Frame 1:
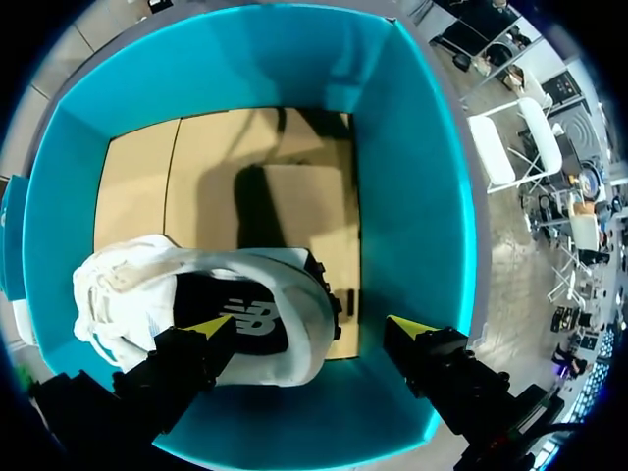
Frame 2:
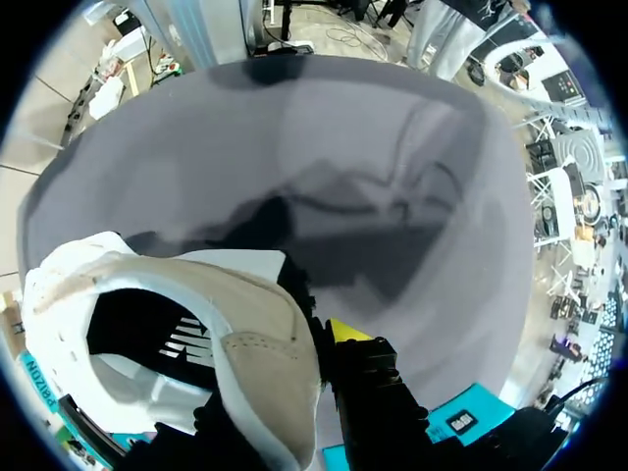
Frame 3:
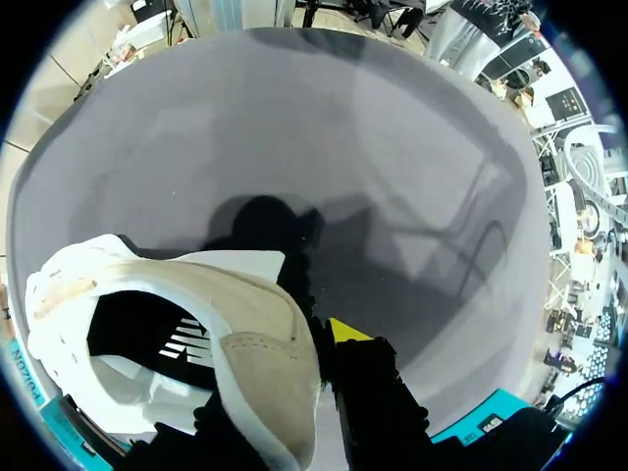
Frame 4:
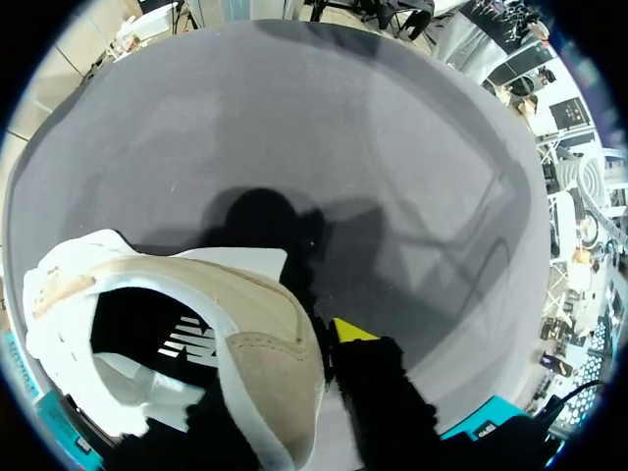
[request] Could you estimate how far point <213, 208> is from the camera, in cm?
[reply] Estimated at 14 cm.
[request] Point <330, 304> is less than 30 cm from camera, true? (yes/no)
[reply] Yes.
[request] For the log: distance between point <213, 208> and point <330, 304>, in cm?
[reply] approx 11 cm
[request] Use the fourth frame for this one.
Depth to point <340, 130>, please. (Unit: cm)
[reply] Its depth is about 15 cm.
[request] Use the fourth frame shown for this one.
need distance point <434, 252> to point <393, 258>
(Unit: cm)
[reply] approx 5 cm
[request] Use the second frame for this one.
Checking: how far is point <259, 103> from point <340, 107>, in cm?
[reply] 10 cm or so.
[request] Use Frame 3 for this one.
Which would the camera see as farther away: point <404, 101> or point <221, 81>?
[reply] My answer is point <404, 101>.
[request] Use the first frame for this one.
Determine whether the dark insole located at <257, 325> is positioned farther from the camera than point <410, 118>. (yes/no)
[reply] Yes.
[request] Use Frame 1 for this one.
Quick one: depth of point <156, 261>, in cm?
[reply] That's 10 cm.
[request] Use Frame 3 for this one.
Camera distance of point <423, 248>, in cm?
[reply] Point <423, 248> sits about 18 cm away.
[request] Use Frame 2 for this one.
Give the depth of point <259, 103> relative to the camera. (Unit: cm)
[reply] Looks like 21 cm.
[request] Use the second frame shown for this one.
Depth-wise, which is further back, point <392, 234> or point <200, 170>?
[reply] The more distant is point <392, 234>.
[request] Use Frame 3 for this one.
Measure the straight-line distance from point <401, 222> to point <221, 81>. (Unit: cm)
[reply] The distance is about 22 cm.
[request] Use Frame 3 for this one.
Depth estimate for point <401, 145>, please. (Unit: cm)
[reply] 17 cm from the camera.
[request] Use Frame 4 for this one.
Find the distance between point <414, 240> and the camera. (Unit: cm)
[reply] That's 16 cm.
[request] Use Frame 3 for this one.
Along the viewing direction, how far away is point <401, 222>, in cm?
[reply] 17 cm from the camera.
